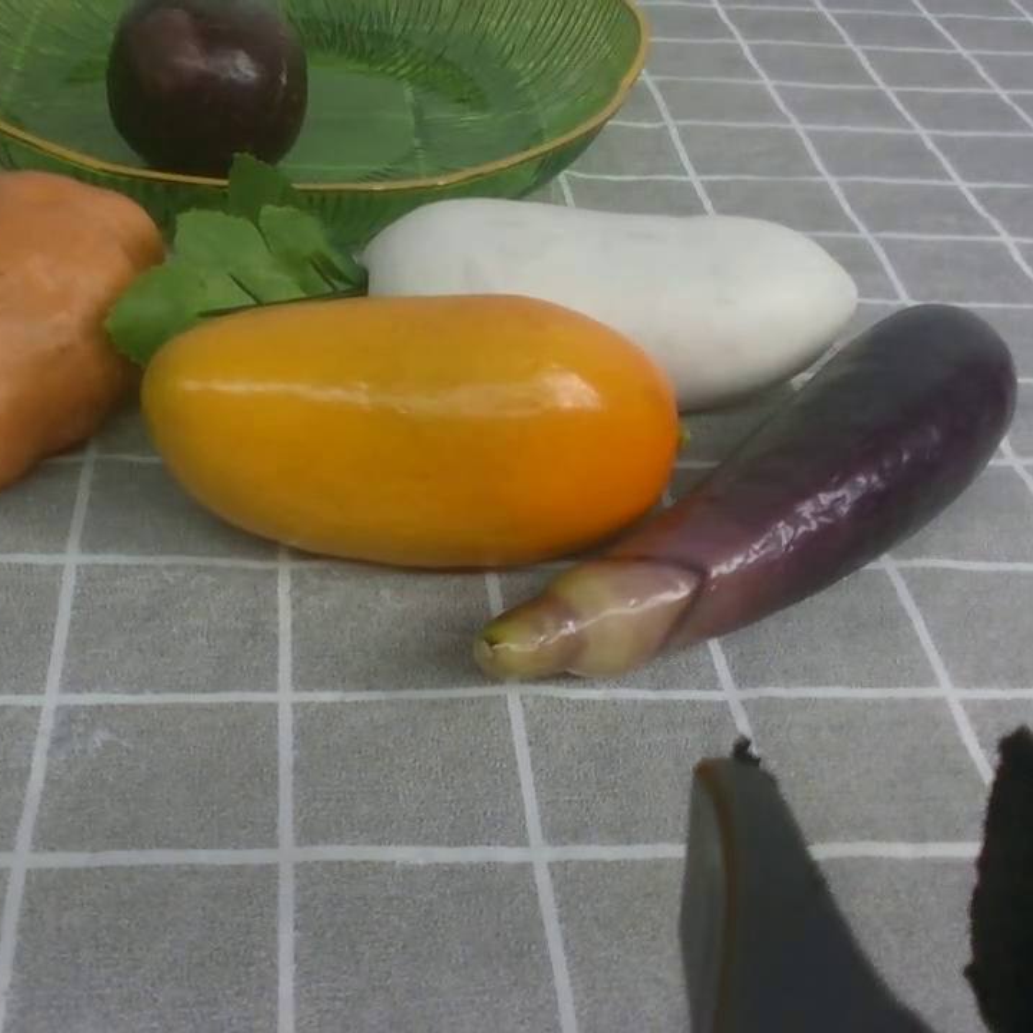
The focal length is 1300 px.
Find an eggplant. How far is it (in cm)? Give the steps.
Position in the image: (865, 454)
Edges: (714, 468), (812, 594)
Span in the image = sqrt((812 - 714)**2 + (594 - 468)**2) = 160 px
Real span ~ 3.4 cm
Depth = focal length * real span / span in the image = 1300 * 3.4 / 160 = 27.6 cm
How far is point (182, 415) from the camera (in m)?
0.266
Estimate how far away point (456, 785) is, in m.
0.258
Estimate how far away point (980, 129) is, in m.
0.493
